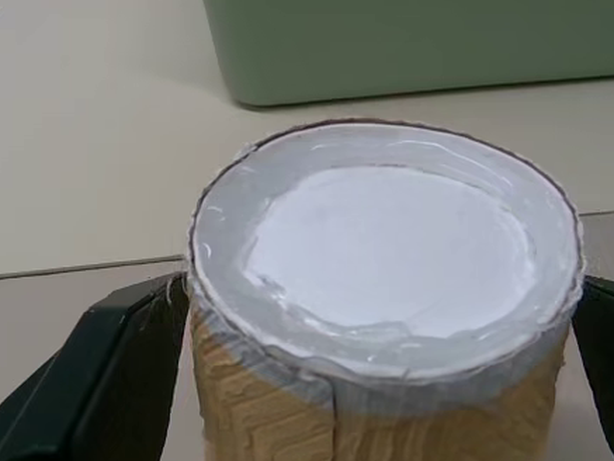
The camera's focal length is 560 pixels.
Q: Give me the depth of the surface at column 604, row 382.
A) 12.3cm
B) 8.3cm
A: B
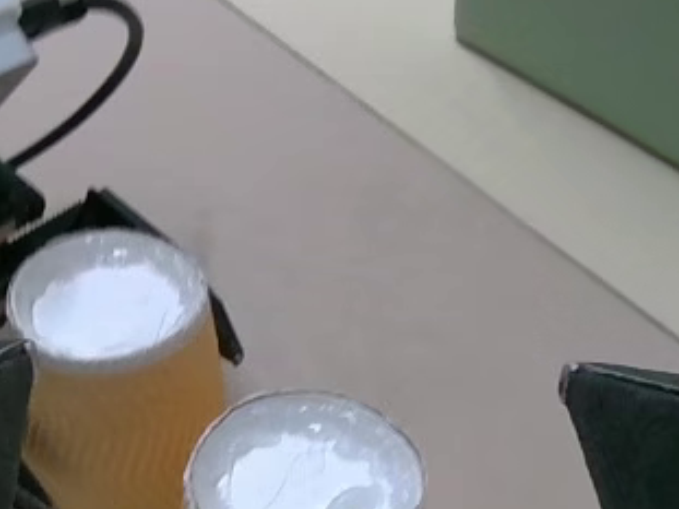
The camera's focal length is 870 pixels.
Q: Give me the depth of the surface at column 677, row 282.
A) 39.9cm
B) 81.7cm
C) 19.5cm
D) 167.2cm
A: A
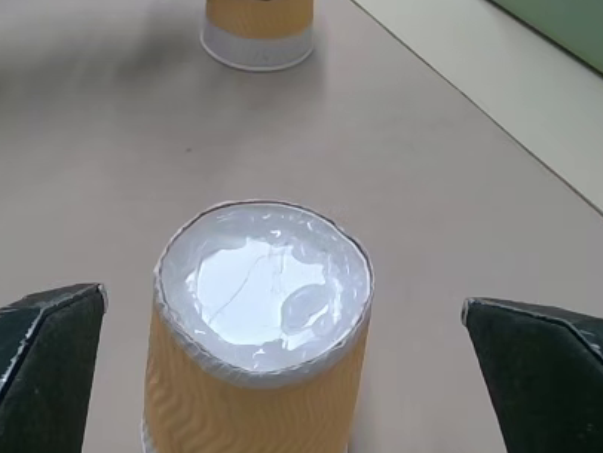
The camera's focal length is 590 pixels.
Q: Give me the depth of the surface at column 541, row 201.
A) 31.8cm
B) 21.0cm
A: A
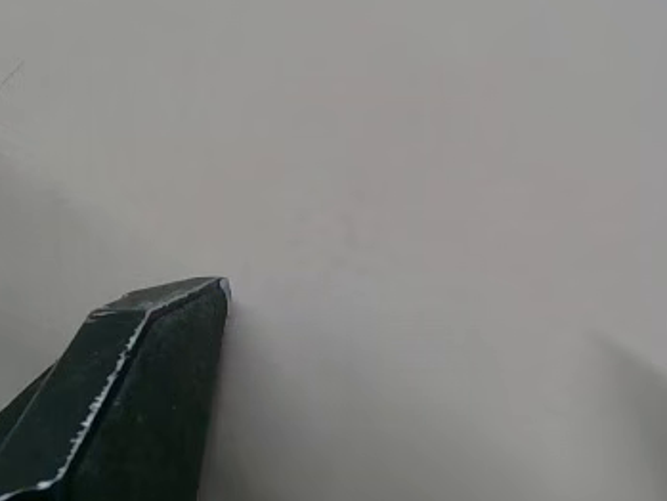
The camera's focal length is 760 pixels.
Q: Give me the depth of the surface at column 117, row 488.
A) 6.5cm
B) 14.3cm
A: A
